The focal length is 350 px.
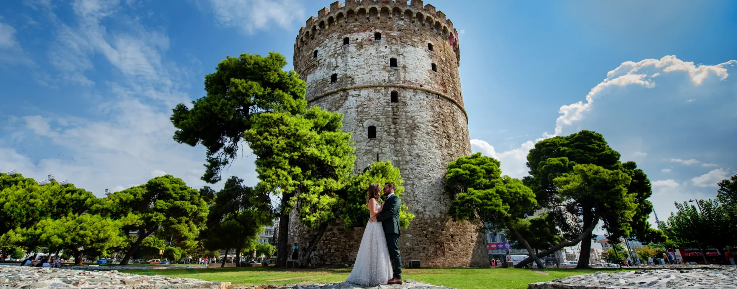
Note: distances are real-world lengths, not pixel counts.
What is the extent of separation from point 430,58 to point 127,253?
2111 cm

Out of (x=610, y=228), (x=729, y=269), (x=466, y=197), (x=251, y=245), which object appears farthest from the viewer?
(x=251, y=245)

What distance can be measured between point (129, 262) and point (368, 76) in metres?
40.2

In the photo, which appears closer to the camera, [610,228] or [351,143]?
[351,143]

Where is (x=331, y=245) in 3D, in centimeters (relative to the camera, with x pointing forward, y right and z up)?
(1423, -152, -414)

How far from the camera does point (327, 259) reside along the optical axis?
46.1 feet

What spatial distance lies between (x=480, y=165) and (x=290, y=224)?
8960 millimetres

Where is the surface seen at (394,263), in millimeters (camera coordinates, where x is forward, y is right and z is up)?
(4426, 333, -1518)

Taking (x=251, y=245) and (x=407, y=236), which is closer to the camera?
(x=407, y=236)

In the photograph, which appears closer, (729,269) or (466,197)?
(729,269)

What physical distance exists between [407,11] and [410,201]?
1104cm

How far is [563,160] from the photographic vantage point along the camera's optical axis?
17.4m

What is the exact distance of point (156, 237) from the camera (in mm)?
24484

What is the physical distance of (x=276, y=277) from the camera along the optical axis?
6.93 meters

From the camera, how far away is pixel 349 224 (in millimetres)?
11609

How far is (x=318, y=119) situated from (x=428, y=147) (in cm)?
564

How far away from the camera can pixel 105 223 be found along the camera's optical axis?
17.2 metres

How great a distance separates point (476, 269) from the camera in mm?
11781

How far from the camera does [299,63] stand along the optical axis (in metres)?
21.2

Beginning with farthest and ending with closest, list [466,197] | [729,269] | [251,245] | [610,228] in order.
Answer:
[251,245], [610,228], [466,197], [729,269]

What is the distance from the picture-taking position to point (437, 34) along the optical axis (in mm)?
20375

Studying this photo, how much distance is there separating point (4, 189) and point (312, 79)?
709 inches

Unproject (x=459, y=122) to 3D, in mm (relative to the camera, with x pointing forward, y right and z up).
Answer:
(18688, 4874, 1165)
